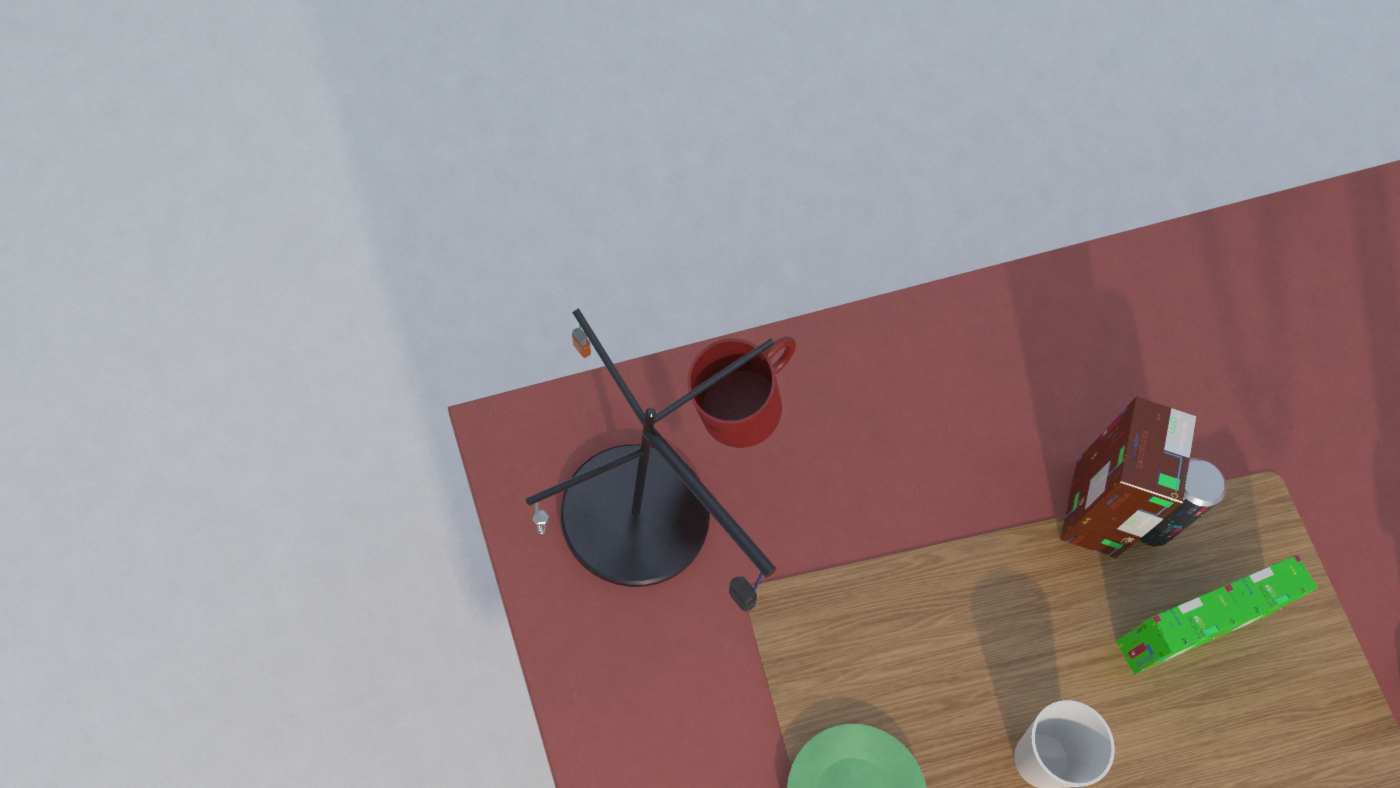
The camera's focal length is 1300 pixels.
(1) Would you say point x=627, y=537 is behind the plug at x=581, y=342, depth-wise, from the camera's view? (yes/no)
Solution: Yes.
(2) Estimate the distance from the camera to the cup at x=1065, y=747. No need to be exact.
Solution: 4 ft.
(3) i need the depth for the box at x=1129, y=478
No need to be exact.
Solution: 4 ft.
(4) Which one is farther, camera-wise: point x=657, y=127 or point x=485, y=572?
Solution: Point x=657, y=127.
(5) If I'm looking through this camera, how far away is point x=620, y=565? No need to be exact.
Solution: 4 ft.
